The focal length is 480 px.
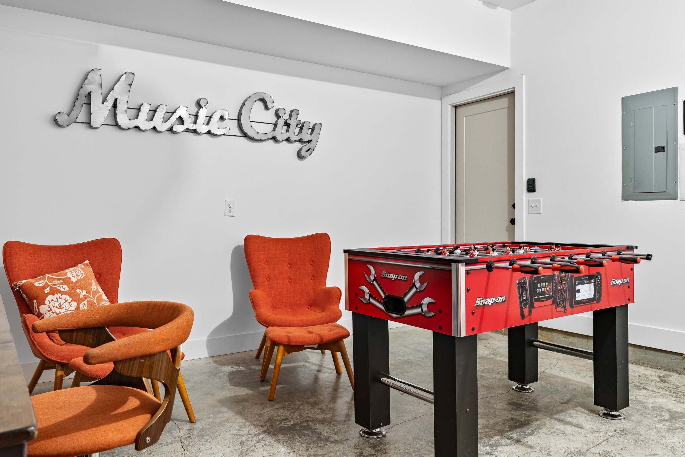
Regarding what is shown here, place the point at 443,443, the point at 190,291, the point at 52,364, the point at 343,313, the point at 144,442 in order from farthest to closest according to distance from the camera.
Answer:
the point at 343,313 → the point at 190,291 → the point at 52,364 → the point at 443,443 → the point at 144,442

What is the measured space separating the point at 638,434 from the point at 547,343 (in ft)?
2.08

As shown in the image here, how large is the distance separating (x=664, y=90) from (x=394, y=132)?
2182 mm

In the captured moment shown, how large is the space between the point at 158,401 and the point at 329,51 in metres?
3.13

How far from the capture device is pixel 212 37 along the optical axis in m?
3.54

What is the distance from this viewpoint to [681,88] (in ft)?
10.4

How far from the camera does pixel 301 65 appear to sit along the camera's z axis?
411 centimetres

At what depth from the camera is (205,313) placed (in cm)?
368

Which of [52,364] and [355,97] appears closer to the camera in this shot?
[52,364]

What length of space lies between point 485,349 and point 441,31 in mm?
2554

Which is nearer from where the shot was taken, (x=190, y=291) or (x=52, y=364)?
(x=52, y=364)

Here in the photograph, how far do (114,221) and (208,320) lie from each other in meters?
1.00

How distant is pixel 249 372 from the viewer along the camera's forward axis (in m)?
3.25

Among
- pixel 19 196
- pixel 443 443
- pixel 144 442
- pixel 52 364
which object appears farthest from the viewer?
pixel 19 196

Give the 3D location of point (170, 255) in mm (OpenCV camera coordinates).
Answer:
(-1272, 197, 3543)

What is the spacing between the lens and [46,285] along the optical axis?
2561mm

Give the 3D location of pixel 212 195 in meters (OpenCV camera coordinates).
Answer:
(-1.00, -0.25, 3.71)

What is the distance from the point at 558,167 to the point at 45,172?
12.4 ft

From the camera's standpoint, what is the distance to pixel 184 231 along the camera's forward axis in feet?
11.8

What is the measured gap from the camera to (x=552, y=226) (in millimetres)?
3988

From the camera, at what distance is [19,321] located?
119 inches

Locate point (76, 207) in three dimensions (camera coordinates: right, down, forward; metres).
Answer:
(-1.78, -0.14, 3.21)

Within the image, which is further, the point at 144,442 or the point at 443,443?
the point at 443,443
